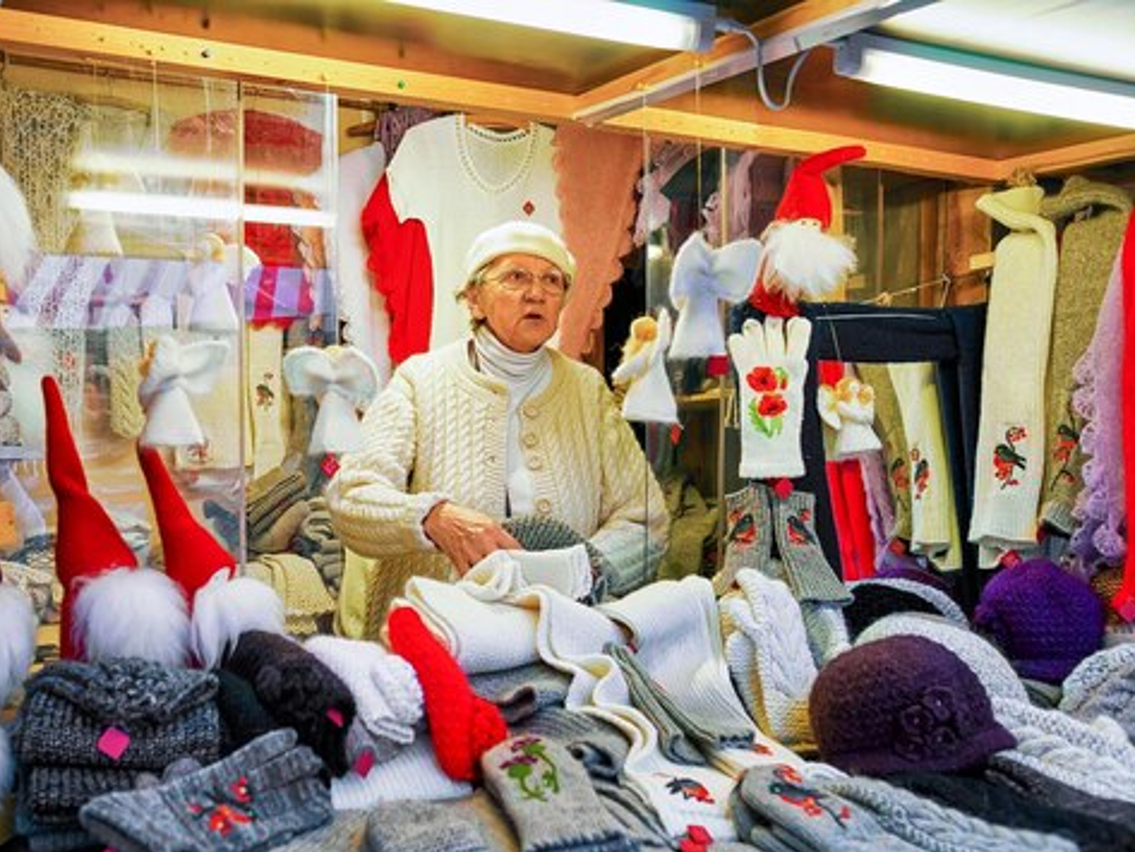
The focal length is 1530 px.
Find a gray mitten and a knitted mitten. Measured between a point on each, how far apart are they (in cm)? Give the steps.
Gray mitten: at (217, 807), depth ≈ 135.1 cm
Knitted mitten: at (865, 848), depth ≈ 135.7 cm
Difference in the image plane ≈ 57.4 cm
Depth difference = 135.7 - 135.1 = 0.6 cm
Total distance = √(difference in the image plane² + depth difference²) = √(57.4² + 0.6²) = 57.4 cm
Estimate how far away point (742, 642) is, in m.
1.887
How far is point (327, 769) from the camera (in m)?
1.492
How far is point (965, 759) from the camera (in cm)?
155.5
